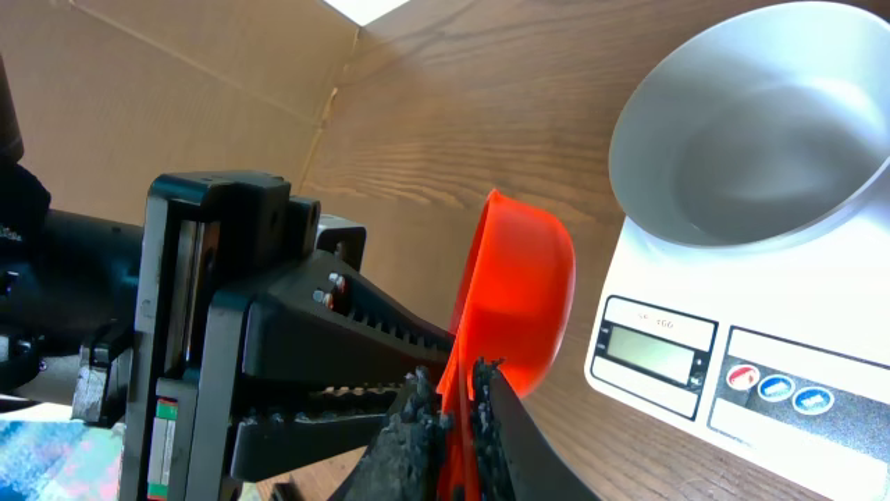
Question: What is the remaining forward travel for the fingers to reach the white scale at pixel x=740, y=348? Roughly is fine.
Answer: 12 cm

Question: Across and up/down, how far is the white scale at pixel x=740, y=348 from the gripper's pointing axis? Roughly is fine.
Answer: 15 cm to the right, 7 cm down

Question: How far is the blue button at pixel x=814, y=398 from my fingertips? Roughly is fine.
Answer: 20 cm

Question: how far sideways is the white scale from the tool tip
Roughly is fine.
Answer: 15 cm to the right

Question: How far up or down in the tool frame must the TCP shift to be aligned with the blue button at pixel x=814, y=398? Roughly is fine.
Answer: 8 cm down

